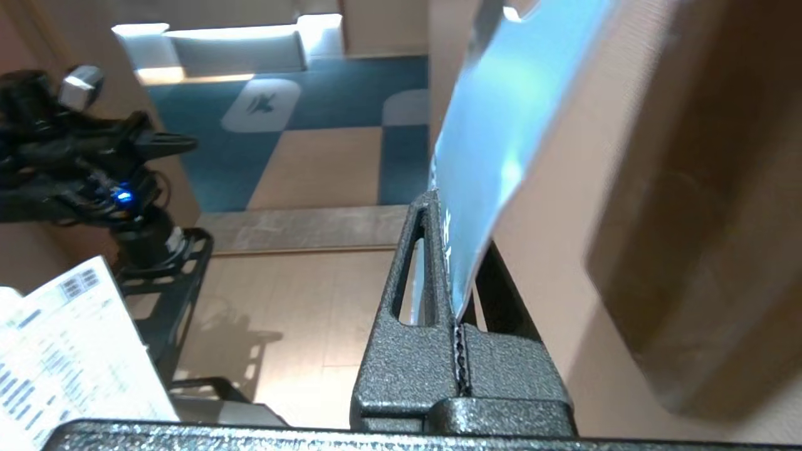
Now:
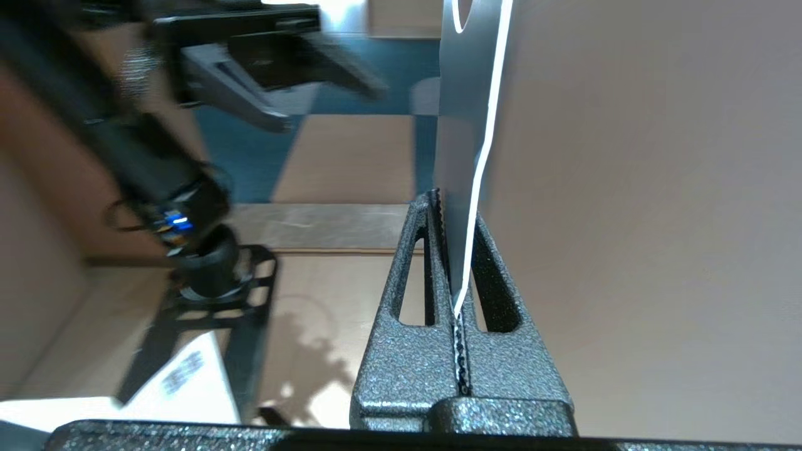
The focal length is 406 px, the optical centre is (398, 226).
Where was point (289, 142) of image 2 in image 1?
[267, 157]
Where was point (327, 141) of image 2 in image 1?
[300, 153]
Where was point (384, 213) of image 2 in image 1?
[347, 215]
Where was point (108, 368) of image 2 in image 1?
hidden
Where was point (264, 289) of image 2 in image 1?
[194, 262]
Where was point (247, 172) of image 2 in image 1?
[225, 185]
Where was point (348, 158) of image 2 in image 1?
[318, 167]
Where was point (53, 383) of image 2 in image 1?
hidden
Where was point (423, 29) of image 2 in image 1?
[397, 47]
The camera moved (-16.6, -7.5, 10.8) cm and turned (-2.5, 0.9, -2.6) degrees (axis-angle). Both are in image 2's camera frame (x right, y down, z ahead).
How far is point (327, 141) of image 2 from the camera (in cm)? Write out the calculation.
Match in image 1: (300, 153)
Lens distortion: small
Without the rotation = (300, 153) rotated by (2.5, -0.9, 2.6) degrees = (296, 130)
Shift in x = 296 - 327 = -31 px
Pixels from centre = 296 - 398 = -102 px
Depth = (focal length * move right - pixels from centre * move ahead) / shift = (406 * (-16.6) - (-102) * 10.8) / (-31) = (-6739.6 - (-1101.6)) / (-31) = -5638 / (-31) = 181.9 cm
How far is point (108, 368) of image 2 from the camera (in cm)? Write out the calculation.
Match in image 1: hidden, so can't triangulate
Estimated depth ~ 105.4 cm
